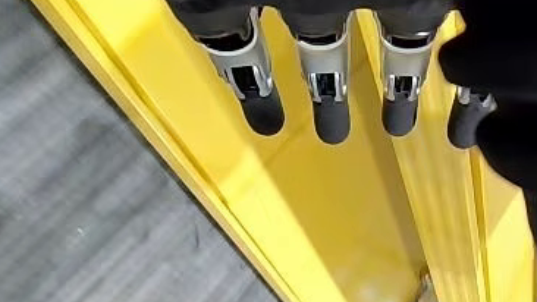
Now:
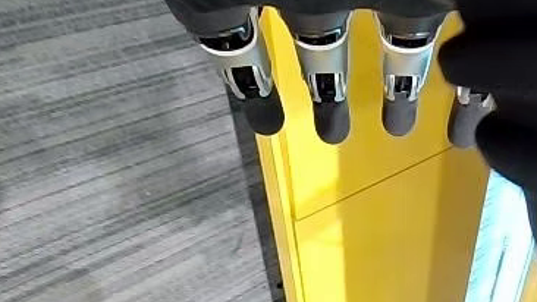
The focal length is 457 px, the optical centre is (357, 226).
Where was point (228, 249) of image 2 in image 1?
[189, 248]
